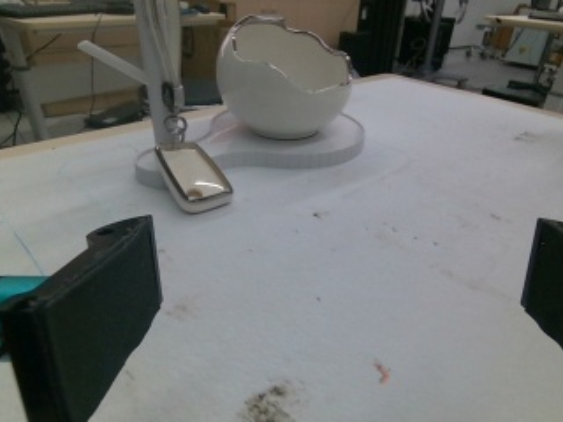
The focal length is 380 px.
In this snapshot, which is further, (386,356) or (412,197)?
(412,197)

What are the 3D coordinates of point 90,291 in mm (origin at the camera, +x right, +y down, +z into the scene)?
(-30, 13, 62)

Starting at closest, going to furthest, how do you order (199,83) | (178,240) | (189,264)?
(189,264), (178,240), (199,83)

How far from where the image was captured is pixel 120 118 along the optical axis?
2095 millimetres

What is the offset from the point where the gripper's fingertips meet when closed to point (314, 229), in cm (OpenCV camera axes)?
(0.8, 0.6, 16.5)

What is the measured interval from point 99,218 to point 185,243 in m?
0.072

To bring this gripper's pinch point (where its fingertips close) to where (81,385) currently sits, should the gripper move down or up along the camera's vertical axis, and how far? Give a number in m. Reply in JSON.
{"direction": "down", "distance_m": 0.019}

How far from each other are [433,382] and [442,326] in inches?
1.47

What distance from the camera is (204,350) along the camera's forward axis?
7.34 inches

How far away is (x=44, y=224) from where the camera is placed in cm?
27.3

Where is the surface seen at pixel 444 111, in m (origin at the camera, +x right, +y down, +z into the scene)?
(0.240, -0.147, 0.549)

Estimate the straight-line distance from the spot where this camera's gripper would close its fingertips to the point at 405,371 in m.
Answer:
0.104

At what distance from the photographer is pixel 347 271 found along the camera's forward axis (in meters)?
0.238

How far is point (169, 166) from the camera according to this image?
308mm

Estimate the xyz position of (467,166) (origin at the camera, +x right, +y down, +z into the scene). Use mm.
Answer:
(192, -46, 384)

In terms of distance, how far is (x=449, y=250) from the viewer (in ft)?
0.853

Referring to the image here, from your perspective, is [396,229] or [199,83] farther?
[199,83]

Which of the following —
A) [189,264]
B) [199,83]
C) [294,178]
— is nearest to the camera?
[189,264]

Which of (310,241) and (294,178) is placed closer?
(310,241)

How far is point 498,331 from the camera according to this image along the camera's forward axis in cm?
19.9

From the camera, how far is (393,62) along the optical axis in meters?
3.377

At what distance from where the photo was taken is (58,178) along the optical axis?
0.328 m

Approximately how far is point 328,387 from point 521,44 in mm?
4639

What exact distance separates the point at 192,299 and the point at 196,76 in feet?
8.068

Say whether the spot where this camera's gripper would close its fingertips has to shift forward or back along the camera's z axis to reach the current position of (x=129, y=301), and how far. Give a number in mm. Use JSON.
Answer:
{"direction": "back", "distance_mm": 38}

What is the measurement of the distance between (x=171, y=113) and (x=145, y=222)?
0.248 m

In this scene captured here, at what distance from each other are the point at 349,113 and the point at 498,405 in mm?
421
